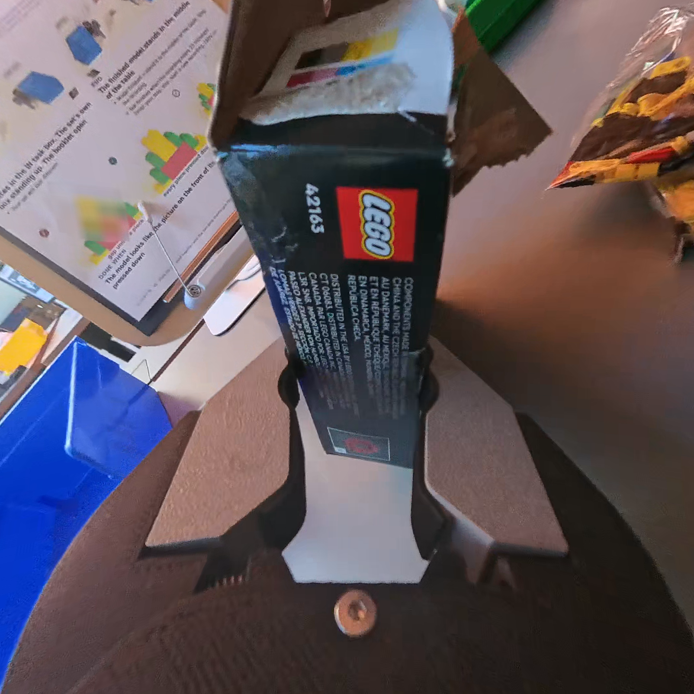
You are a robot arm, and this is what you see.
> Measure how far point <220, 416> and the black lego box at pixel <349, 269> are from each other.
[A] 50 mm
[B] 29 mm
[A] 50 mm
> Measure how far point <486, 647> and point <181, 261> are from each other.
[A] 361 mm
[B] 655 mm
[A] 361 mm
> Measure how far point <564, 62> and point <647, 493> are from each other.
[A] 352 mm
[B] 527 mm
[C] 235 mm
[A] 352 mm
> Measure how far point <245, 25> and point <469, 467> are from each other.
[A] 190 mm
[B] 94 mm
[B] 94 mm
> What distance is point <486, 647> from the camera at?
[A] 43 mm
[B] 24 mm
[A] 43 mm
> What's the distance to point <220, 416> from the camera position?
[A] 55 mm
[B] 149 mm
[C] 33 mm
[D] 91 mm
[D] 91 mm
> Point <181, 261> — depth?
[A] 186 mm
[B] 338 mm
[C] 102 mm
[B] 338 mm
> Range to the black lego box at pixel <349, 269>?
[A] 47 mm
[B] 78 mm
[B] 78 mm
